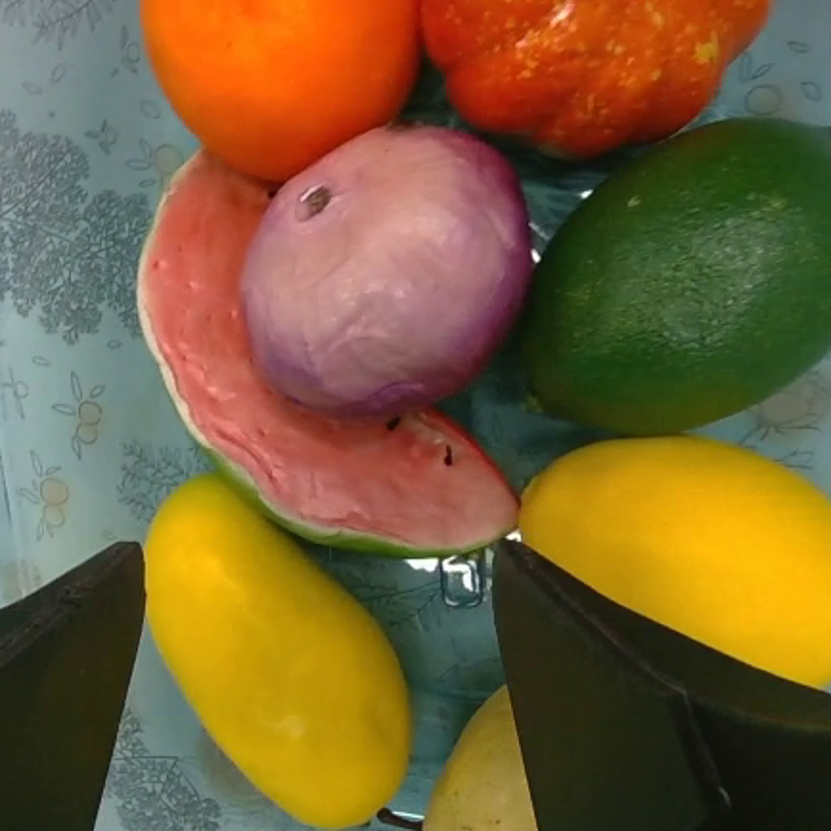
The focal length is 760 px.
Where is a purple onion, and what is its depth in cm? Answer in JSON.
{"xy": [389, 255], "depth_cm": 16.0}
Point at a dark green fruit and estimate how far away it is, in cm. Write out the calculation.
Location: (720, 263)
Edge pixels: (686, 133), (720, 418)
Size in pixels = sqrt((720 - 686)^2 + (418 - 133)^2) = 287 px
Actual size: about 6.6 cm
Depth = focal length * actual size / size in pixels = 760 * 6.6 / 287 = 17.5 cm
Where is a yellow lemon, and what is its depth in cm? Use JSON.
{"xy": [692, 531], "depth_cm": 17.1}
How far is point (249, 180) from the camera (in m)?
0.227
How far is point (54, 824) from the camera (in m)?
0.102
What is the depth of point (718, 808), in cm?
6.5
